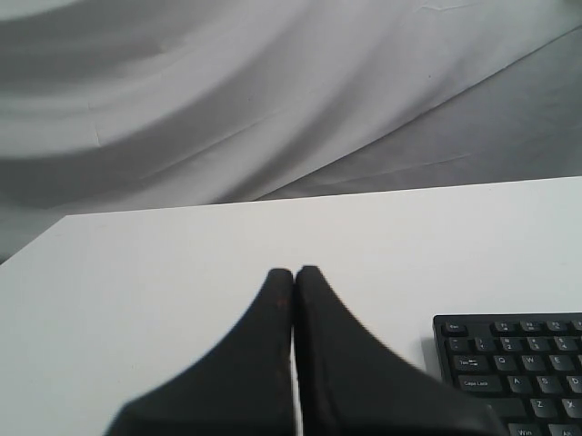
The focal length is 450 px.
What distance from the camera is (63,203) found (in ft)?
3.733

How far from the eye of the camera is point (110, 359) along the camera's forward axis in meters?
0.414

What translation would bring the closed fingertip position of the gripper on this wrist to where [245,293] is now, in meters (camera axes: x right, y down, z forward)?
(-0.049, 0.070, 0.357)

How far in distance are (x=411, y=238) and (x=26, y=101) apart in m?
0.930

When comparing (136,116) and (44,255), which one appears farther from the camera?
(136,116)

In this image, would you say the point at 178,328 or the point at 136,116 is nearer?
the point at 178,328

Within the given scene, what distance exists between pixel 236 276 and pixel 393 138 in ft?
2.349

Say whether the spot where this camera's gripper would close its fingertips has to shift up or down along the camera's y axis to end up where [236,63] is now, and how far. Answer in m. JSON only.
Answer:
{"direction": "up", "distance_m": 0.335}

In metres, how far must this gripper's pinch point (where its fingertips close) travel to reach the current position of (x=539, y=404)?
0.257

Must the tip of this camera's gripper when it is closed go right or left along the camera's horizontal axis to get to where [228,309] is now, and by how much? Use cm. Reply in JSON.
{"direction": "left", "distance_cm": 6.4}

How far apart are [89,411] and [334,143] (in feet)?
2.809

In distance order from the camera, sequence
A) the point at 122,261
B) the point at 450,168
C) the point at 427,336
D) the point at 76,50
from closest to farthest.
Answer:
the point at 427,336 < the point at 122,261 < the point at 76,50 < the point at 450,168

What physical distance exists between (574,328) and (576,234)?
0.189 metres

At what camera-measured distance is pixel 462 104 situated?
41.49 inches

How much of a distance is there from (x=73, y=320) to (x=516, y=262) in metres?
0.461

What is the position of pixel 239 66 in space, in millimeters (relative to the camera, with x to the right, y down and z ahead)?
(-112, -296, 1013)

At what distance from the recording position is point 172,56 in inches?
39.59

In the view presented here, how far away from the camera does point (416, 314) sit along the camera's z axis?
407 mm

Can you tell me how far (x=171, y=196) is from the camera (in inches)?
45.39

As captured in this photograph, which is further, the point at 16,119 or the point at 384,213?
the point at 16,119

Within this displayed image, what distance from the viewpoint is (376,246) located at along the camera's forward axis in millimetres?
514

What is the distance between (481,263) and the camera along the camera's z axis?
461 mm

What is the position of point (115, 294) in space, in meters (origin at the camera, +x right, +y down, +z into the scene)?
(-0.196, 0.109, 0.507)

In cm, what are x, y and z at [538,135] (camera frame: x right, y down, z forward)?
(59.2, -14.8, 107.4)

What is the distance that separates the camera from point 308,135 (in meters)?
1.104

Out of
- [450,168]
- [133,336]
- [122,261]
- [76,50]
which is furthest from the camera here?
[450,168]

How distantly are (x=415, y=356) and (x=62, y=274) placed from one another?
0.431m
